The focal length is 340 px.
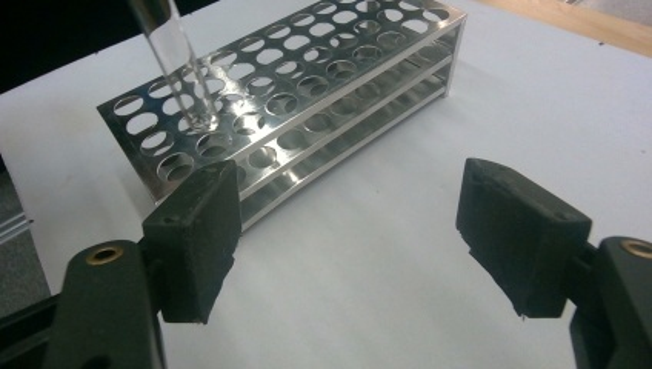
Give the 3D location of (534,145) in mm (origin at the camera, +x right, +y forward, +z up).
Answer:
(161, 257, 30)

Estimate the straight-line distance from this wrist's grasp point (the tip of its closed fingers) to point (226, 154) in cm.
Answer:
9.4

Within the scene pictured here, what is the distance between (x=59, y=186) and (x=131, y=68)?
161mm

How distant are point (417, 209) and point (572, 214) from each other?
16.2cm

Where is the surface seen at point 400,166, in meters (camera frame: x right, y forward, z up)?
(0.057, 0.255, 0.013)

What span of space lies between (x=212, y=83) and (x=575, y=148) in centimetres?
26.8

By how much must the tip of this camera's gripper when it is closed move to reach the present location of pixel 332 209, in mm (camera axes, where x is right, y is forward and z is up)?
(-4, 126, -12)

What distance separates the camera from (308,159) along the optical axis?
24.0cm

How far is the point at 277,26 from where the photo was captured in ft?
0.830

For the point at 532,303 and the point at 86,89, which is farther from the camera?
the point at 86,89

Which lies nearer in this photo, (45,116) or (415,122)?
(415,122)

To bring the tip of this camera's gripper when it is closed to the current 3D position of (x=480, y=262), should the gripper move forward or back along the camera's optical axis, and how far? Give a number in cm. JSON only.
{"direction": "back", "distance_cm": 1.9}

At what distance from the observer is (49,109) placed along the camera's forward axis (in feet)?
1.101

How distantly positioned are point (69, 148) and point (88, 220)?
92 mm

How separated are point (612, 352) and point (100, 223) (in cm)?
29.0

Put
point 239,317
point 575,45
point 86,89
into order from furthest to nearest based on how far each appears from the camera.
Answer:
1. point 86,89
2. point 575,45
3. point 239,317

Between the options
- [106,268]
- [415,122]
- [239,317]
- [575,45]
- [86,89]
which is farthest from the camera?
[86,89]

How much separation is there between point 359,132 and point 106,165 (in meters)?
0.215

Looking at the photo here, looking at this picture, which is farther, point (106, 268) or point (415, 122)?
point (415, 122)

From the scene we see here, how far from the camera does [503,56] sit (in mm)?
327

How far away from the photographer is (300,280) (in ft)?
0.685

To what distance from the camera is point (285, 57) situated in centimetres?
22.5

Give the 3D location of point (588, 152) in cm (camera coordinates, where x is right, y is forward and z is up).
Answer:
(19.6, 24.8, 2.3)

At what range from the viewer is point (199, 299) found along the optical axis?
7.3 centimetres

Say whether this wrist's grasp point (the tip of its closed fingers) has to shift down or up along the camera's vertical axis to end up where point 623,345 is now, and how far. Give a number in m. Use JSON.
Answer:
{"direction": "down", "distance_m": 0.019}

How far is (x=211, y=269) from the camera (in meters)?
0.079

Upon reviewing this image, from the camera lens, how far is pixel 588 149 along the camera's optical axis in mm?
250
